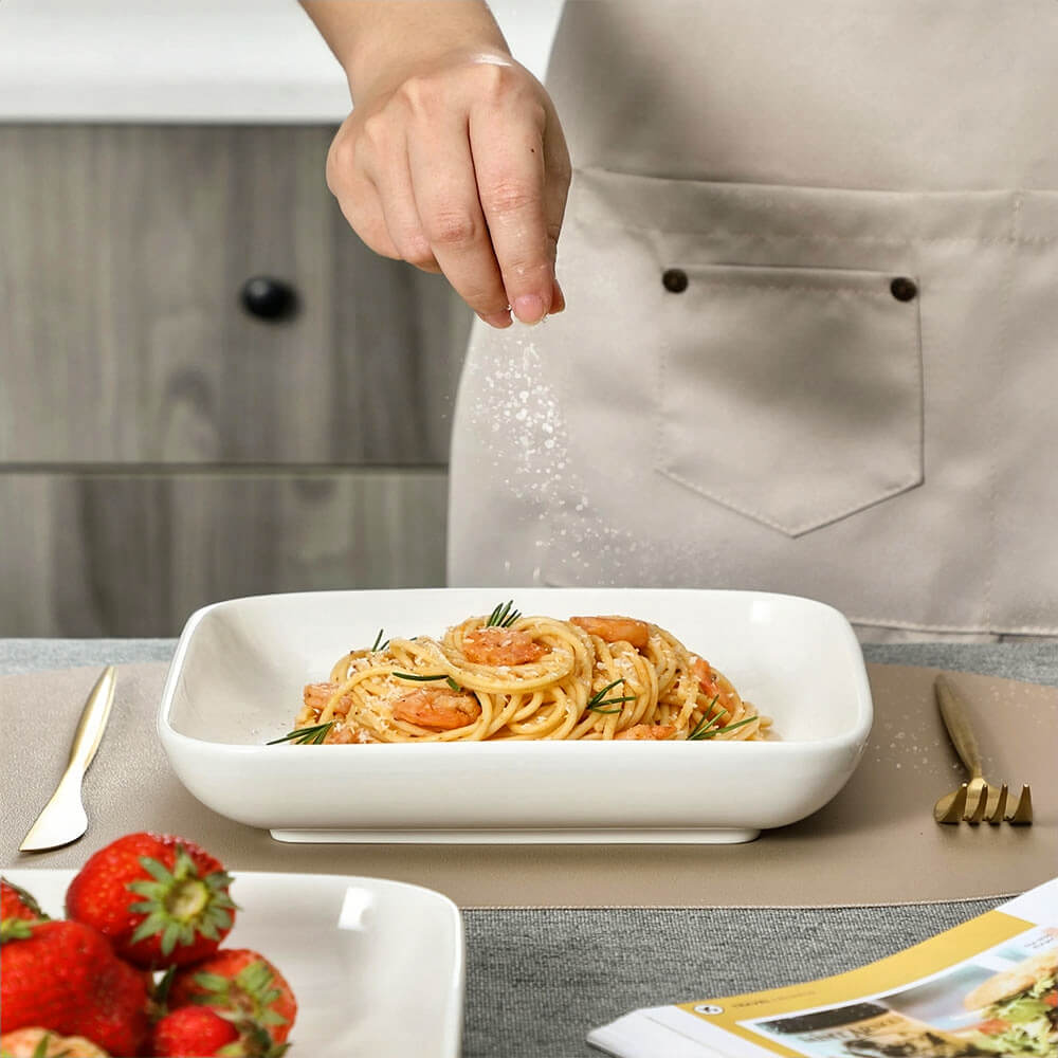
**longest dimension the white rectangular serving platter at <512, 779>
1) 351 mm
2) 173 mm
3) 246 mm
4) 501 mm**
3

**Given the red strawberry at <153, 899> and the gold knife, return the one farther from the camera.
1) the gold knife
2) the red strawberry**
1

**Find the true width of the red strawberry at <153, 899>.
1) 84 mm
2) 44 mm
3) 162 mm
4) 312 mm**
2

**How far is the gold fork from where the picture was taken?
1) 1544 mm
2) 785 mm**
2

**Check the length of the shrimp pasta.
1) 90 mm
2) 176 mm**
2

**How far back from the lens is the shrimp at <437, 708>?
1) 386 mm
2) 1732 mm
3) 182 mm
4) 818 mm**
4

